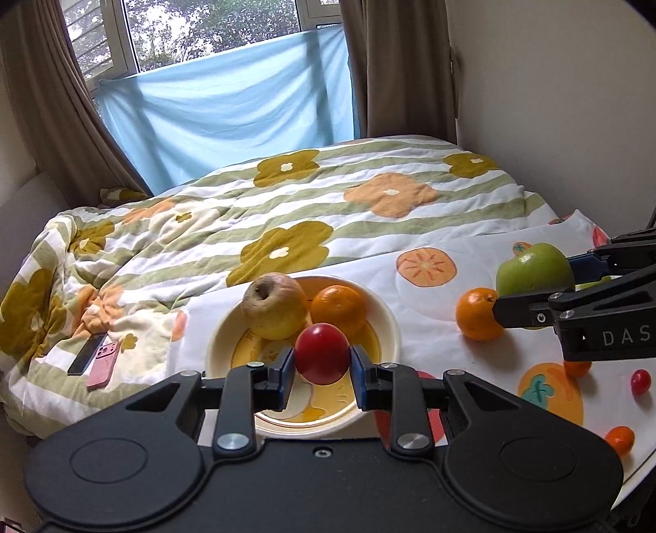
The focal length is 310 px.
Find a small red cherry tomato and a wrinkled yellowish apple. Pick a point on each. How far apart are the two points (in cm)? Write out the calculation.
Small red cherry tomato: pixel (322, 354), depth ≈ 13.8 cm
Wrinkled yellowish apple: pixel (274, 304), depth ≈ 30.0 cm
Offset in the image plane ≈ 5.0 cm
Depth offset = 30.0 - 13.8 = 16.2 cm
Total distance = sqrt(offset in the image plane^2 + depth offset^2) = sqrt(5.0^2 + 16.2^2) = 17.0 cm
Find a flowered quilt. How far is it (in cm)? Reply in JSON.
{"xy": [121, 271], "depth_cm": 84.8}
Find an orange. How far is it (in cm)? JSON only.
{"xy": [474, 317], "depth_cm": 28.6}
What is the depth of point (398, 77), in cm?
118.8
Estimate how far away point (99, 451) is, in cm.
4.7
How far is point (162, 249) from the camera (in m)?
0.893
